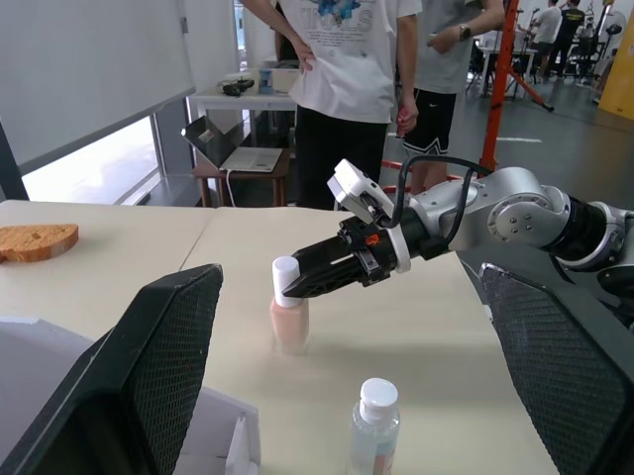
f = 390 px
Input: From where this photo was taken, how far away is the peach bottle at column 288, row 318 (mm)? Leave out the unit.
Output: 370
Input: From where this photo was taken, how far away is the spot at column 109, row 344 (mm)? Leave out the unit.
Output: 64
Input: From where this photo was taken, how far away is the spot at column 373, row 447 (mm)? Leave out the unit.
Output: 248
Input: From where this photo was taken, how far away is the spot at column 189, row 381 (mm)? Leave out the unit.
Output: 79
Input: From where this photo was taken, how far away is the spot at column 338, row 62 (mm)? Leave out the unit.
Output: 1046
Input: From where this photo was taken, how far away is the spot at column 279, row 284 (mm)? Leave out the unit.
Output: 361
